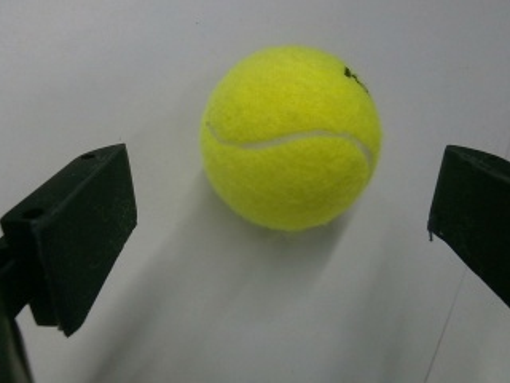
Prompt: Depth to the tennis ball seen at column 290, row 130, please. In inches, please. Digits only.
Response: 4.0

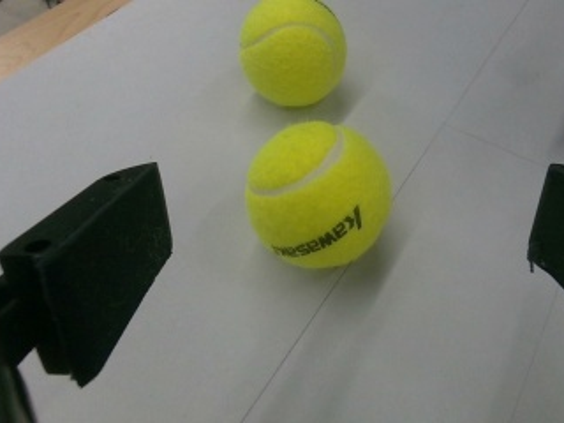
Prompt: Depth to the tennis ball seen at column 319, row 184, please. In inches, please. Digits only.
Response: 5.8

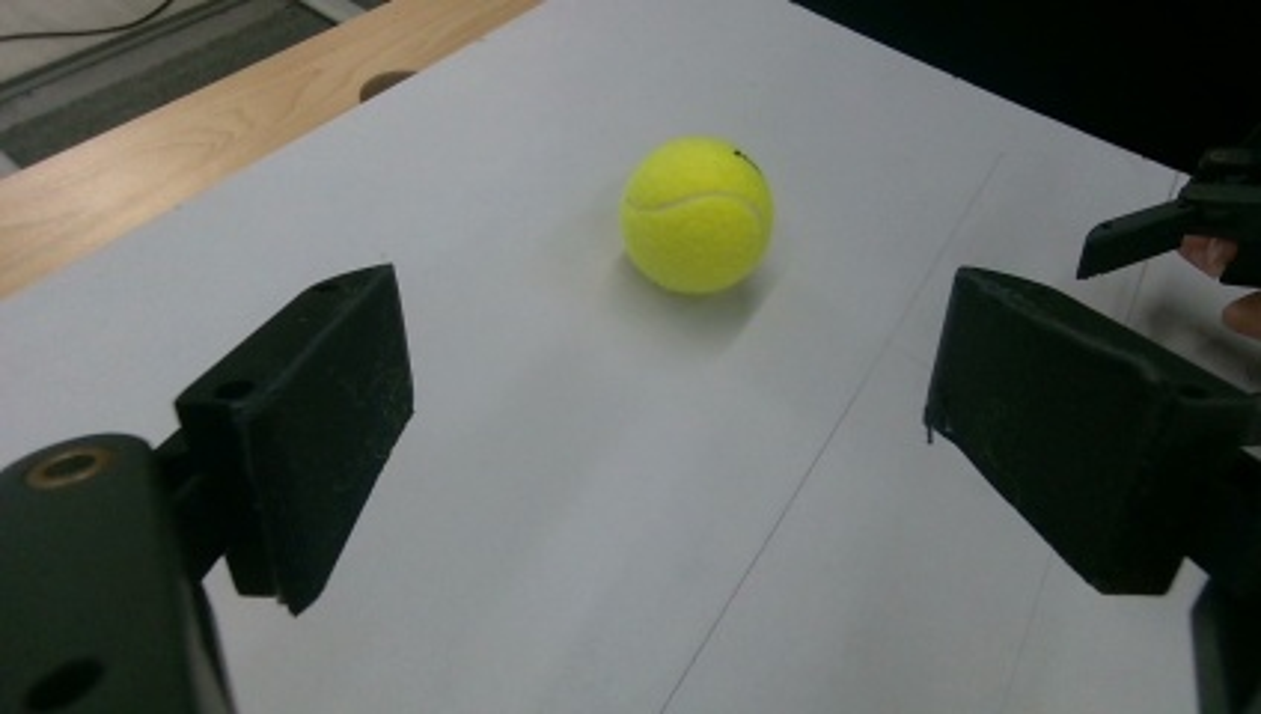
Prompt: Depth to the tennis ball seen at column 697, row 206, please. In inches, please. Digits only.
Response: 10.0

